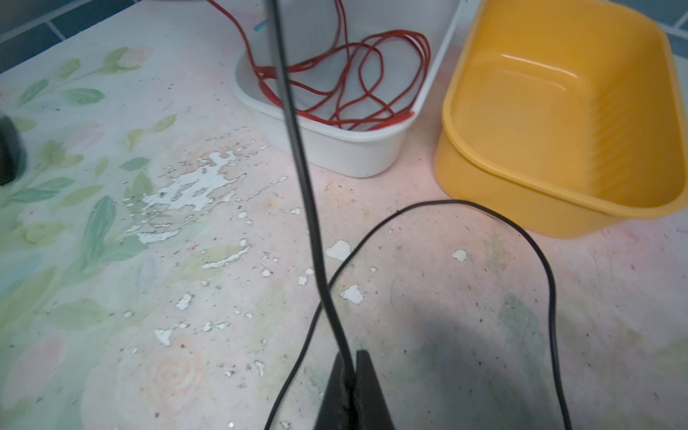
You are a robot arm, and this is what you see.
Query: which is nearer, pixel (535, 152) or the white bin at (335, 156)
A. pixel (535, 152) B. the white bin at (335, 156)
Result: B.
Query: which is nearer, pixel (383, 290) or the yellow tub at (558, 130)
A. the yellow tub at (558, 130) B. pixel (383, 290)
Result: B.
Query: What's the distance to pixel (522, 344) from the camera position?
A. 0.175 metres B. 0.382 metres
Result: A.
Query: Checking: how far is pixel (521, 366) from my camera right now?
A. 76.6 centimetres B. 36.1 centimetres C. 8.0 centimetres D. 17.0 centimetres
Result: D.
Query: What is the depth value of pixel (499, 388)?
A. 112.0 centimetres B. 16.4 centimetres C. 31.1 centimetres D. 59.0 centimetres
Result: B.
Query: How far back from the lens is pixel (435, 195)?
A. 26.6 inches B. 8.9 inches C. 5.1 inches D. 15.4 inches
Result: B.
